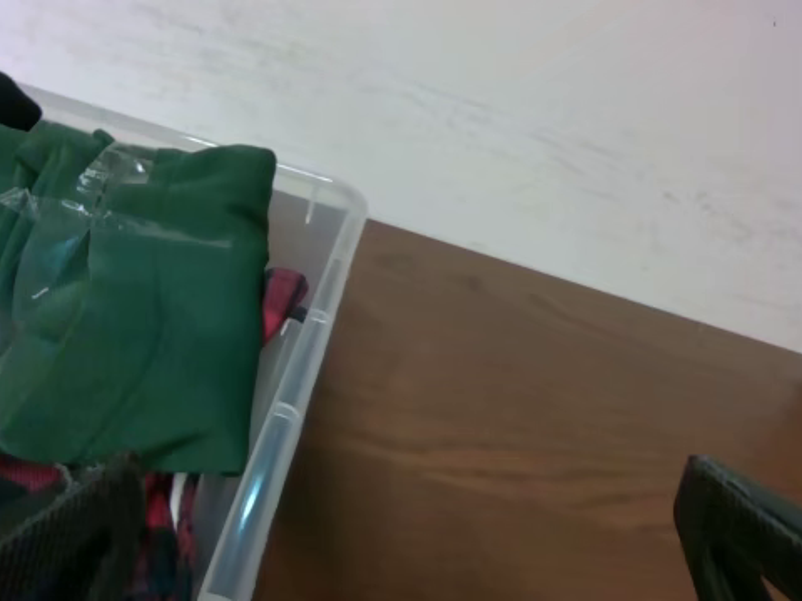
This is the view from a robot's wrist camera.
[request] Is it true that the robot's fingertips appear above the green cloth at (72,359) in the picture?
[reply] No.
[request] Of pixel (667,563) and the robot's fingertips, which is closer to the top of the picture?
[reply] The robot's fingertips.
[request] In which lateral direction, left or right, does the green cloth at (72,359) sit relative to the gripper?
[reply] Left.
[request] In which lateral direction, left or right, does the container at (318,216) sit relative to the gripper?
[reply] Left.
